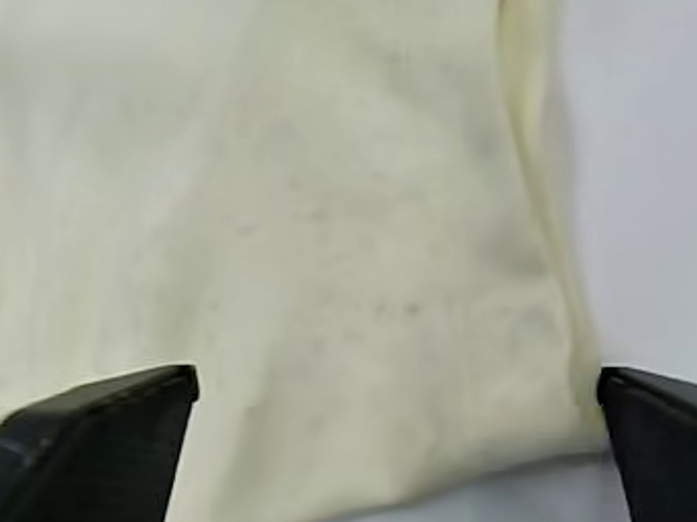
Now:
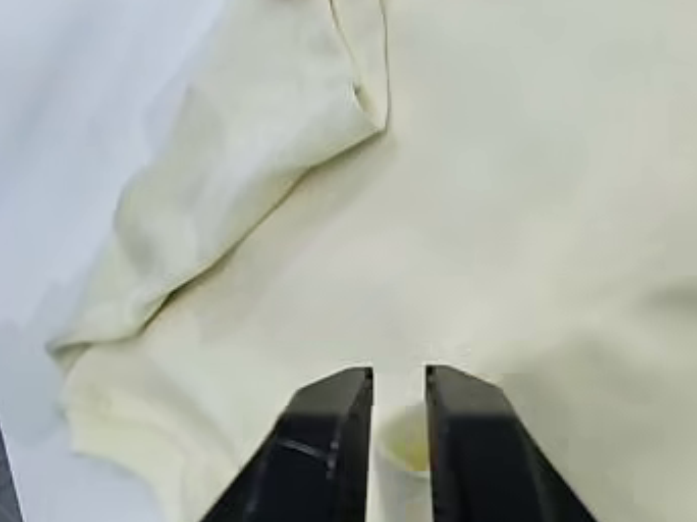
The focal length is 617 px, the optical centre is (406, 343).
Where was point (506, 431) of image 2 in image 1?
on the gripper
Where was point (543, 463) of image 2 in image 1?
on the gripper
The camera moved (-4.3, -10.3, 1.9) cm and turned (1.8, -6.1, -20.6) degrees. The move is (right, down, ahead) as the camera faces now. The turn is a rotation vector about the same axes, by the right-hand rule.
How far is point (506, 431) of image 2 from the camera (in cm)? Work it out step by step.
Match in image 1: it moves with the camera, so can't triangulate
Estimated depth ≈ 7.3 cm
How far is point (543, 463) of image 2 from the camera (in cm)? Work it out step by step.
Match in image 1: it moves with the camera, so can't triangulate
Estimated depth ≈ 7.0 cm
